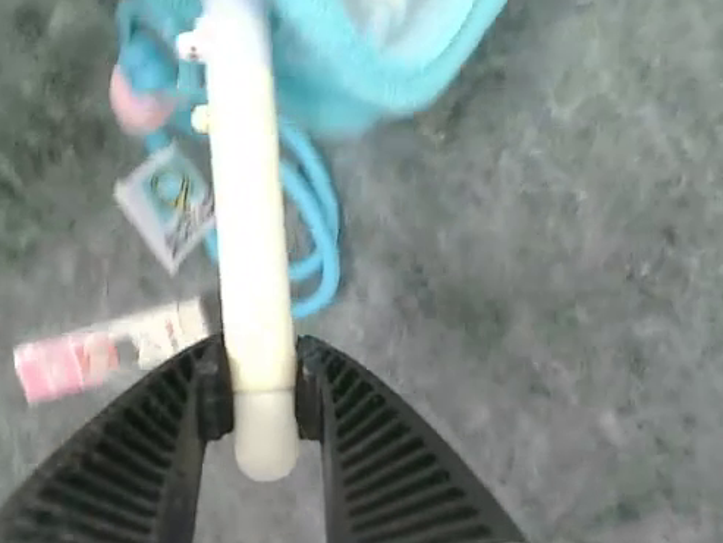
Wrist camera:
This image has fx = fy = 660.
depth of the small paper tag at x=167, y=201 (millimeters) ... 213
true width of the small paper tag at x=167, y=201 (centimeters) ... 2.7
